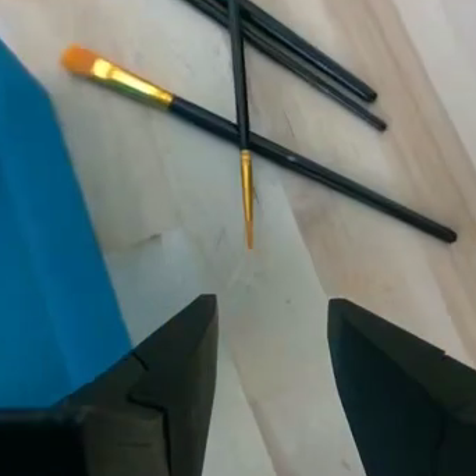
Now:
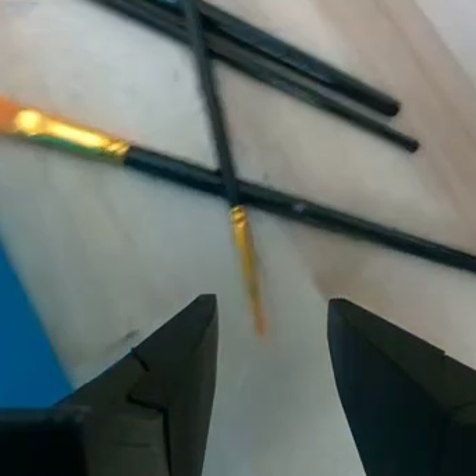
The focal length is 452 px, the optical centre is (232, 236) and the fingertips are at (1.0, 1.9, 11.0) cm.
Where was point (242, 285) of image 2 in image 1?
[241, 210]
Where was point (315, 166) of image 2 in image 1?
[308, 131]
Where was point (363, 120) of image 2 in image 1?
[349, 102]
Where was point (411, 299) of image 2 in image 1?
[365, 241]
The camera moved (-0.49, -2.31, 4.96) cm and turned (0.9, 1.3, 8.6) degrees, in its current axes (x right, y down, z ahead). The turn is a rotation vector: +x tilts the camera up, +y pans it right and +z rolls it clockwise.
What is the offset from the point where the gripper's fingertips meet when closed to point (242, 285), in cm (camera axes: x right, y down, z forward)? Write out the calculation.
Same point in image 1: (241, 210)
Lens distortion: small
Without the rotation = (241, 210) rotated by (-0.9, -1.3, -8.6) degrees = (227, 217)
Parallax in y = 217 - 285 = -68 px
Pixels from centre = 217 - 236 = -19 px
Depth = (focal length * move down - pixels from centre * move ahead) / parallax = (452 * (-2.31) - (-19) * 4.96) / (-68) = (-1044.12 - (-94.24)) / (-68) = -949.88 / (-68) = 14.0 cm
Right of the camera = (x - centre x) * depth / focal length = (242 - 232) * 14.0 / 452 = 0.3 cm
Down from the camera = (y - centre y) * depth / focal length = (285 - 236) * 14.0 / 452 = 1.5 cm
Offset = (right, down, depth) - fingertips = (0.3, 1.5, 14.0) - (1.0, 1.9, 11.0) = (-0.7, -0.4, 3.0) cm
Between the fingers? no
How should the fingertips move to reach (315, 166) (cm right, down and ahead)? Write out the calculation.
Same point in image 1: (308, 131)
Lens distortion: small
Without the rotation = (308, 131) rotated by (-0.9, -1.3, -8.6) degrees = (281, 129)
Parallax in y = 129 - 166 = -37 px
Pixels from centre = 129 - 236 = -107 px
Depth = (focal length * move down - pixels from centre * move ahead) / parallax = (452 * (-2.31) - (-107) * 4.96) / (-37) = (-1044.12 - (-530.72)) / (-37) = -513.4 / (-37) = 13.9 cm
Right of the camera = (x - centre x) * depth / focal length = (315 - 232) * 13.9 / 452 = 2.6 cm
Down from the camera = (y - centre y) * depth / focal length = (166 - 236) * 13.9 / 452 = -2.2 cm
Offset = (right, down, depth) - fingertips = (2.6, -2.2, 13.9) - (1.0, 1.9, 11.0) = (1.6, -4.1, 2.9) cm
Between the fingers? no
